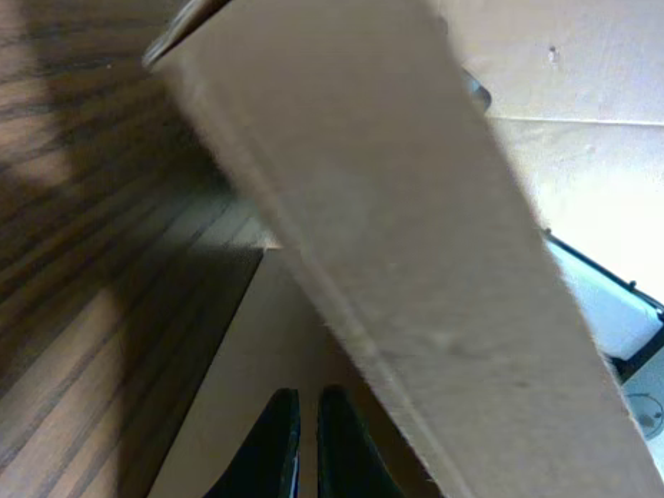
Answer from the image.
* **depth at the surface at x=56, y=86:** 0.083 m.
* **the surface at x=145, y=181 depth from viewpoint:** 0.122 m.
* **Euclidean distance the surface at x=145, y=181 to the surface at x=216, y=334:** 0.093 m.
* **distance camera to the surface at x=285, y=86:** 0.083 m.
